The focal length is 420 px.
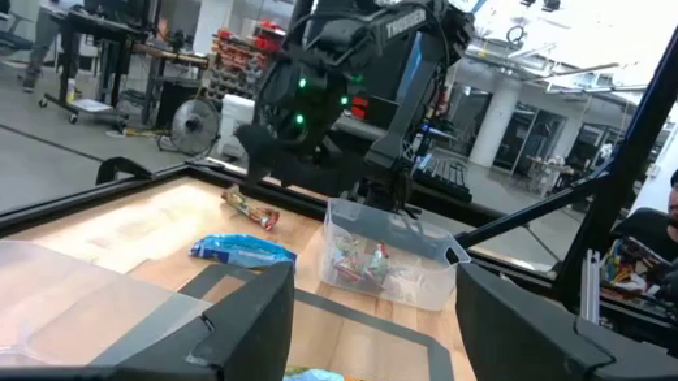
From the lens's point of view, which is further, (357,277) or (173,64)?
(173,64)

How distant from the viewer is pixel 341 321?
1.611 feet

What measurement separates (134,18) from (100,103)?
0.794m

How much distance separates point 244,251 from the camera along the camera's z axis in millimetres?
543

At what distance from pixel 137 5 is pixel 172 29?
2.111ft

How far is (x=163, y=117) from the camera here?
3.838 meters

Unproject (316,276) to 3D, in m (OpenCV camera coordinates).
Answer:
(-0.031, 0.121, 0.590)

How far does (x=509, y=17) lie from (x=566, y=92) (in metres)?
0.980

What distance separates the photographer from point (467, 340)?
9.7 centimetres

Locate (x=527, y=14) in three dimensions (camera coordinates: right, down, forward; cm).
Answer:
(193.5, -180.1, 437.8)

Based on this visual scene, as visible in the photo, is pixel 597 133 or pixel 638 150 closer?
pixel 638 150

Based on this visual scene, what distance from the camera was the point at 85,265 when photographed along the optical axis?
0.439 meters

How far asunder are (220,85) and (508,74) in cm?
287.7

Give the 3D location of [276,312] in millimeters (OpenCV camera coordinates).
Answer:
(-13, 25, 86)

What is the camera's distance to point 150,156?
3.018 metres

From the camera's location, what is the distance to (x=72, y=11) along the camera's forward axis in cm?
351.5

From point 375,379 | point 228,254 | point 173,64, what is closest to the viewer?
point 375,379

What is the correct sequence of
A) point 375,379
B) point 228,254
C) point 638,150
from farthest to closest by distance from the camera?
point 638,150
point 228,254
point 375,379

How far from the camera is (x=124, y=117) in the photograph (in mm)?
3590

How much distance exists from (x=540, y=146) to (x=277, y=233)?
14.153 feet

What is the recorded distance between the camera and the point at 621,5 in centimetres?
412.0

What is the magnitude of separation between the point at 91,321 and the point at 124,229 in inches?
8.52
